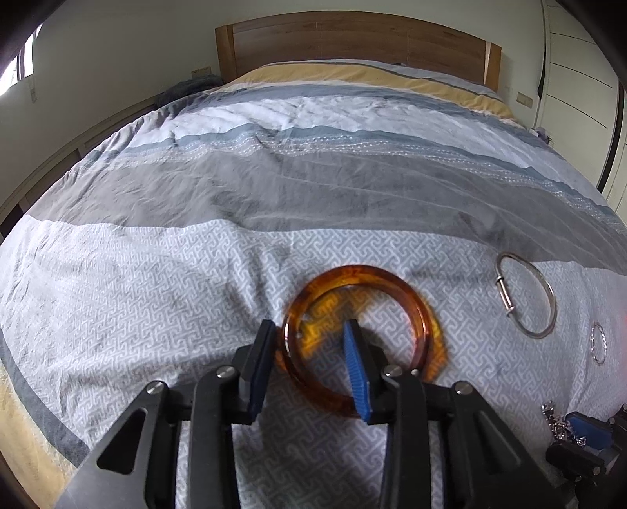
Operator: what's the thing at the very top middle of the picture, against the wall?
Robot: a wooden headboard
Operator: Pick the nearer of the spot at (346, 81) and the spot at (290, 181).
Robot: The spot at (290, 181)
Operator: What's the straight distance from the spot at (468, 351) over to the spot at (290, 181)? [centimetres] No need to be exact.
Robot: 18 cm
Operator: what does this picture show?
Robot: a gripper at an amber-brown ring above a striped bed, with a few silvery ring-shaped items to the right.
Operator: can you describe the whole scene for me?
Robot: a black gripper is reaching over a bed with a striped cover in grey, white and yellow. a brown translucent ring is between its fingers, and a silvery bangle and a smaller ring are off to the right. behind the bed there's a pale wall, with a bit of a bright window on the left and white panels on the right.
